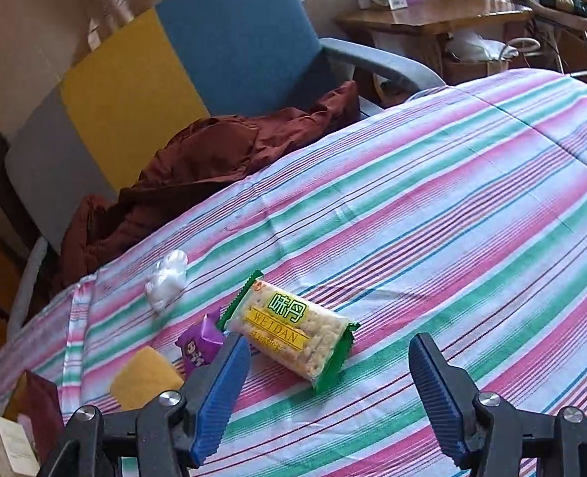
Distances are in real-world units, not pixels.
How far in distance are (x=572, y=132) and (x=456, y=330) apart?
0.991ft

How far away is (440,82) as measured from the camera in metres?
0.458

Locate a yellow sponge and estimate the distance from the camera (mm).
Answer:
[145, 379], 214 mm

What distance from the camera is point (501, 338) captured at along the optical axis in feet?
0.534

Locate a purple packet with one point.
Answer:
[200,343]

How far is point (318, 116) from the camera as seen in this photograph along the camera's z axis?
0.492m

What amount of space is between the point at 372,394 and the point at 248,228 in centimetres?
21.5

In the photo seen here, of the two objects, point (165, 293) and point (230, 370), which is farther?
point (165, 293)

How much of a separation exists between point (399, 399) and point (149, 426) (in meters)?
0.159

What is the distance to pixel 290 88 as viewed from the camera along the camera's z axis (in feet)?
2.647

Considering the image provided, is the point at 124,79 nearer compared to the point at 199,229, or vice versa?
the point at 199,229

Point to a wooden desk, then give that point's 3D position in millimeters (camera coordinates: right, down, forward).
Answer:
(436, 18), at (358, -603, 605)

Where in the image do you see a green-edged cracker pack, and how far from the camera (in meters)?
(293, 331), 0.213 meters

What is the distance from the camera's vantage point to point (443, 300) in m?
0.199

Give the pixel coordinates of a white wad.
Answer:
[168, 278]

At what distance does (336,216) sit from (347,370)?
0.150 meters

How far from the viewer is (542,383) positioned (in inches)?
5.09

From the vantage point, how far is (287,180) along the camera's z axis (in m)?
0.363

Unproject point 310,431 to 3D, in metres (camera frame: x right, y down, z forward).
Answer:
(0.008, 0.128, 0.177)

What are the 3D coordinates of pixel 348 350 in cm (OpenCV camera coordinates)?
(3.7, 7.8, 20.2)

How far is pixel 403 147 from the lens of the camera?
326 millimetres

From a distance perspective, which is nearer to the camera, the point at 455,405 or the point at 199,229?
the point at 455,405
